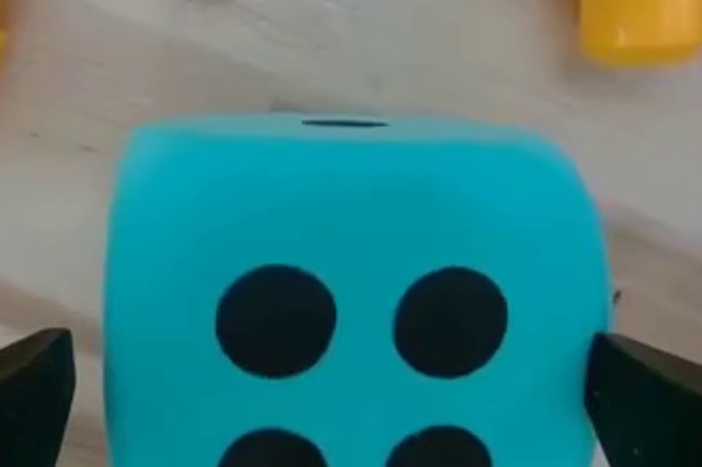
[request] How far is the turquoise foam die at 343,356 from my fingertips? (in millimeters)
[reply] 7 millimeters
